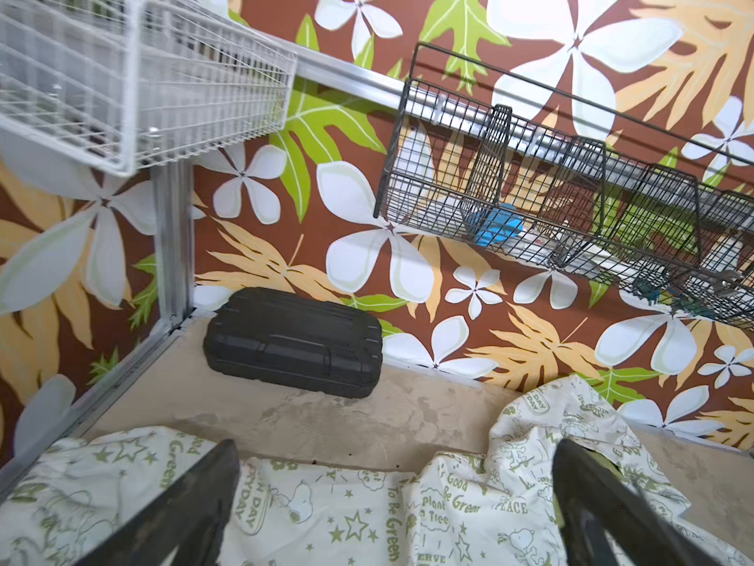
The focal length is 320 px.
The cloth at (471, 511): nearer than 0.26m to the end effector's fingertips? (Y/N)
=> N
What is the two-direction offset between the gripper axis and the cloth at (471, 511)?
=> 0.093m to the right / 0.322m down
